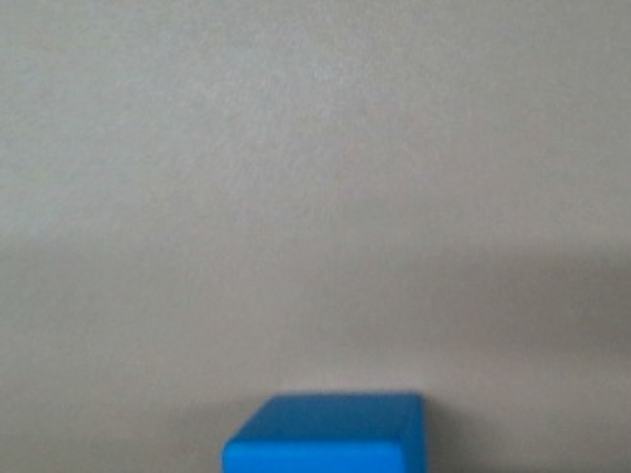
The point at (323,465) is 5.0 cm above the table.
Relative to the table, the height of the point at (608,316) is 0.0 cm.
